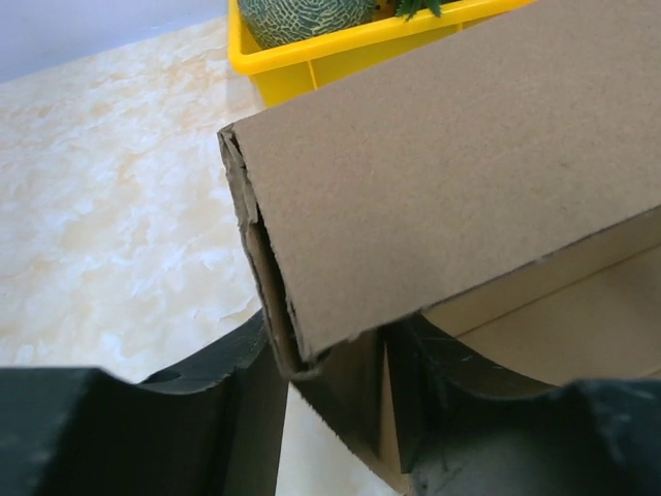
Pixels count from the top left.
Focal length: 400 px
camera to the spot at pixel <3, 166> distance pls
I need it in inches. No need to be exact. Around 16 inches.
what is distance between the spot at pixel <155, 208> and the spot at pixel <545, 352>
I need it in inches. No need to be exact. Around 12 inches.
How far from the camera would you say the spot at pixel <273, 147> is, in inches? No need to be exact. Around 3 inches.
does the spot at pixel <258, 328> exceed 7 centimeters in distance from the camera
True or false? True.
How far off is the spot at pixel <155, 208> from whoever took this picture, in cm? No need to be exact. Around 33 centimeters.
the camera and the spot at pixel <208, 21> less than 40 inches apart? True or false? True.
